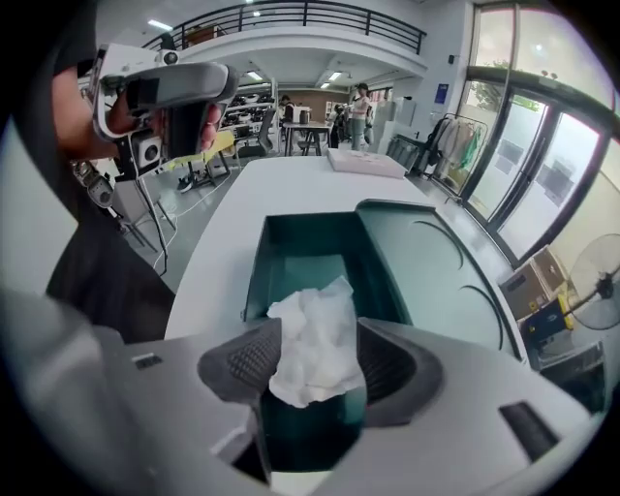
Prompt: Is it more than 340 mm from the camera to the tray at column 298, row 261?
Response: no

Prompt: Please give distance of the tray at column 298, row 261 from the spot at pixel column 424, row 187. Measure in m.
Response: around 3.418 m

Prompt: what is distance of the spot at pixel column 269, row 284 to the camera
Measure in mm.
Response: around 182 mm

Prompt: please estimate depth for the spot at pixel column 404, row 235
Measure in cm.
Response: around 16.1 cm

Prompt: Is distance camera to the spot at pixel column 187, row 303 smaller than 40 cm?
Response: yes

